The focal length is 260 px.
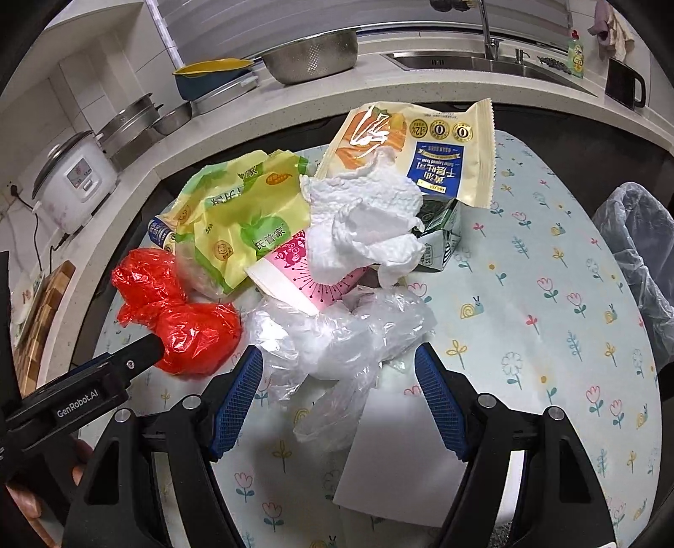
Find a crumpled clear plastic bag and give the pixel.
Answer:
[337, 337]

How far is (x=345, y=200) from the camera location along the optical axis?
160 millimetres

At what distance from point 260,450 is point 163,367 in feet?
0.338

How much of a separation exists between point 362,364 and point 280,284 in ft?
0.248

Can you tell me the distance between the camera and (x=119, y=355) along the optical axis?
0.351ft

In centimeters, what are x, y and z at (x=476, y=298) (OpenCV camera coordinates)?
(10.1, 1.1, 17.4)

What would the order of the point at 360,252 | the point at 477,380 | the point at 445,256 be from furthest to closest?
the point at 445,256 > the point at 477,380 > the point at 360,252

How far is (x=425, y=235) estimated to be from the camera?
0.172m

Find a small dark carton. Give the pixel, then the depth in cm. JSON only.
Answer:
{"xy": [440, 236], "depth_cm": 17.2}

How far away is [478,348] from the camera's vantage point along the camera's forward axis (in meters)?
0.153

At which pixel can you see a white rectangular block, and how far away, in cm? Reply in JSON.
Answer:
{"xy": [392, 460], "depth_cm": 10.6}

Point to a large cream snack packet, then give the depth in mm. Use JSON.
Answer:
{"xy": [426, 143], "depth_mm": 167}

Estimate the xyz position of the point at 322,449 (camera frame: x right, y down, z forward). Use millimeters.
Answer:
(-10, 106, 143)

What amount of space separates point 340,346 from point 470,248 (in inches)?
5.75

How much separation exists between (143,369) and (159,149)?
739 mm

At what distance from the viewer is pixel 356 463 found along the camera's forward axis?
0.109m

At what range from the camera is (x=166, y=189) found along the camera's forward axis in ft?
1.585

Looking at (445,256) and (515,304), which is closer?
(515,304)

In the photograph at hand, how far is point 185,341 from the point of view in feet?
0.562

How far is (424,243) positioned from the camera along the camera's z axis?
0.175m

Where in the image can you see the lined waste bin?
[636,253]

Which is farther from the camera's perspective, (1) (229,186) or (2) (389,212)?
(1) (229,186)
